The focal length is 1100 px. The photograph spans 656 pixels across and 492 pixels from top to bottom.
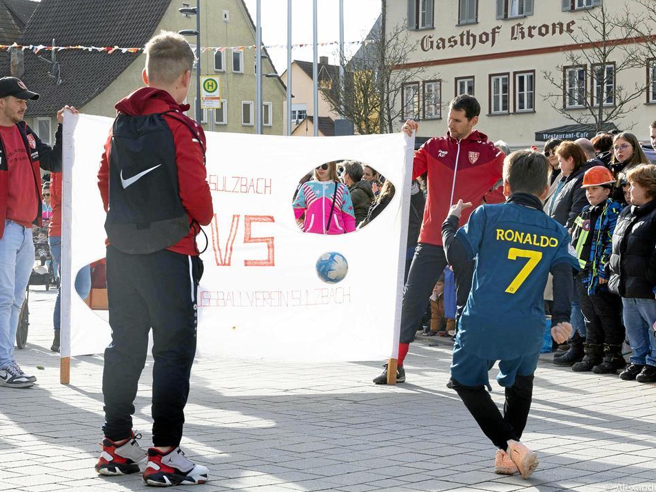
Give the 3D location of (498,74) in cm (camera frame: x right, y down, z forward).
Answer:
(675, -681, 4361)

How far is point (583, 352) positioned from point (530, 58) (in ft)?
110

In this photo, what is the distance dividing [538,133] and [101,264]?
3244cm

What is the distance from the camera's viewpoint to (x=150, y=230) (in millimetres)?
5238

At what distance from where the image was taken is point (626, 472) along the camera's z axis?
5.46 metres

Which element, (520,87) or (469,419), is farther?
(520,87)

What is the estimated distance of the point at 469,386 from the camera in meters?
5.49

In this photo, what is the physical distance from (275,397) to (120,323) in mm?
2668

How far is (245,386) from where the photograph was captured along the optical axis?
27.7ft

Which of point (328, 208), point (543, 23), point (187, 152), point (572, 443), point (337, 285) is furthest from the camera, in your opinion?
point (543, 23)

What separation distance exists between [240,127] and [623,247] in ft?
179

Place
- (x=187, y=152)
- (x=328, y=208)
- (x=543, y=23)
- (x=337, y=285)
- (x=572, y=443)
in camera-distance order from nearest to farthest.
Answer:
(x=187, y=152)
(x=572, y=443)
(x=337, y=285)
(x=328, y=208)
(x=543, y=23)

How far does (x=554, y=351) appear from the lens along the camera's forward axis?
1113cm

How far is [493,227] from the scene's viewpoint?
547 cm

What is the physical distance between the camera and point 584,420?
705 cm

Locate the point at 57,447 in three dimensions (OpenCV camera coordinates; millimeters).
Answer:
(-1450, 1081, 5878)

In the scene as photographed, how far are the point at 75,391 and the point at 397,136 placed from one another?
310 cm

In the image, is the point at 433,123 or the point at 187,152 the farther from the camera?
the point at 433,123

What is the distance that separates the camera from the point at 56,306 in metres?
11.6

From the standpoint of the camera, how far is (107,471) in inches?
206

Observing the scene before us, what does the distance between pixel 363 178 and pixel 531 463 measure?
8.95 metres

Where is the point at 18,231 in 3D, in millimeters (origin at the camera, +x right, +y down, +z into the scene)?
(-2383, -109, 8441)

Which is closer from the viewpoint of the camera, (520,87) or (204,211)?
(204,211)
